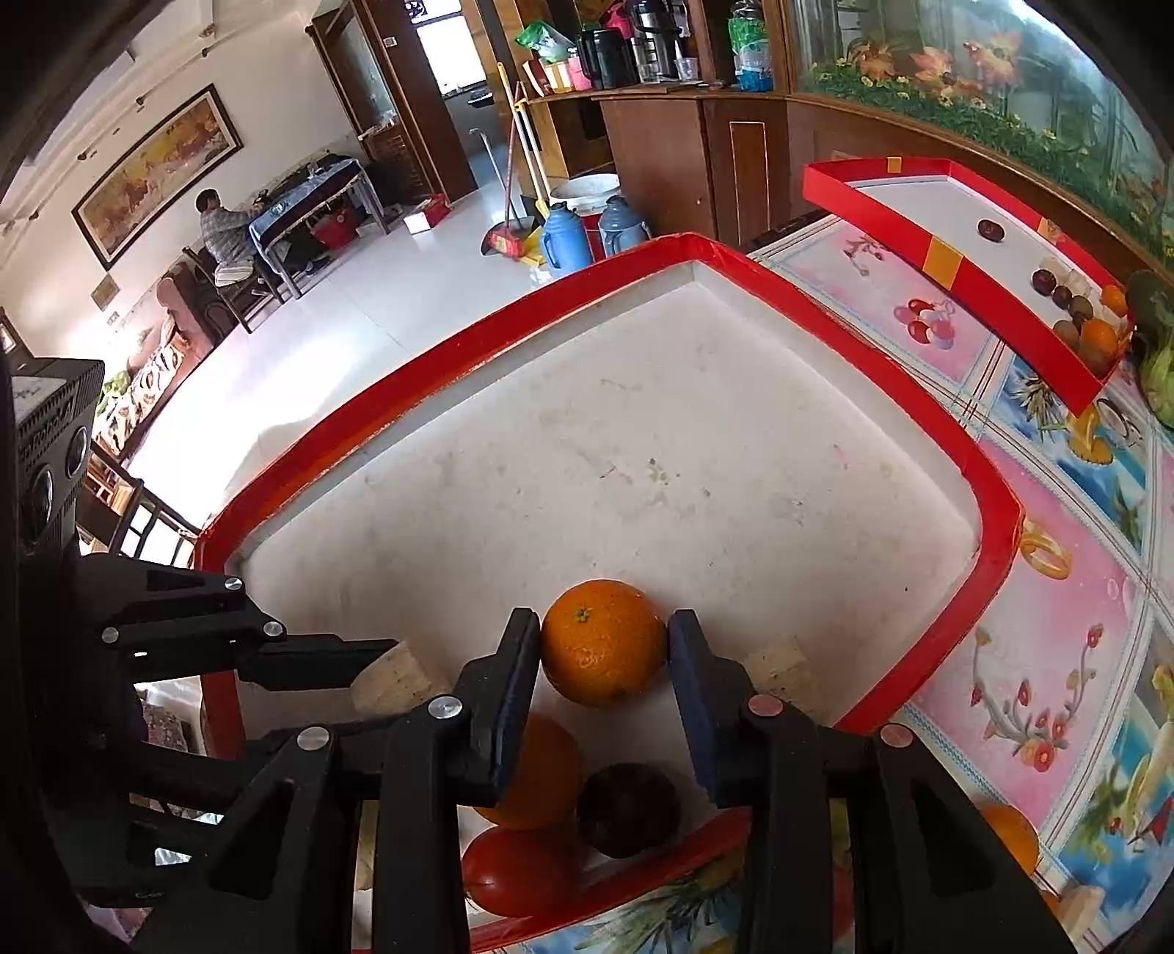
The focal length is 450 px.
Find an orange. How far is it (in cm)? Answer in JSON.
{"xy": [605, 643], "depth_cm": 10.7}
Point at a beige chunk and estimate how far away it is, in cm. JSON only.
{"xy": [401, 680], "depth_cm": 12.0}
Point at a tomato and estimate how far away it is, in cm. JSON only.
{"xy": [515, 872], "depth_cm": 8.8}
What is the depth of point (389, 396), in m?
0.180
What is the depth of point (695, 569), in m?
0.146
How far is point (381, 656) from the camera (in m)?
0.128
